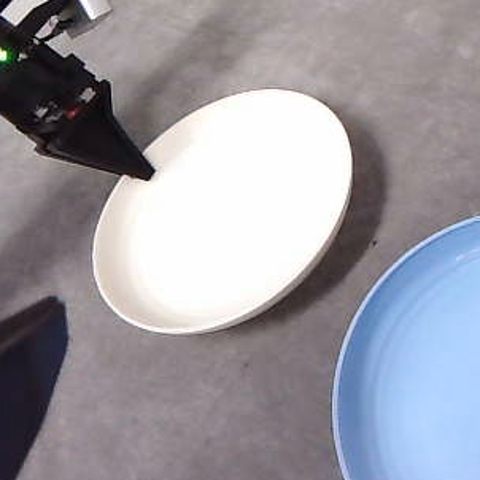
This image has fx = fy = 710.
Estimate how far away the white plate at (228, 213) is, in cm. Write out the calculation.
Actual span ~ 19.1 cm
Edges: (112, 308), (338, 119)
Span in the image = sqrt((338 - 112)**2 + (308 - 119)**2) = 295 px
Depth = focal length * actual span / span in the image = 710 * 19.1 / 295 = 46.0 cm
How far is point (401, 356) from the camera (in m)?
0.395
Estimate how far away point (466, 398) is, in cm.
37.4
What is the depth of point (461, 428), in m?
0.366
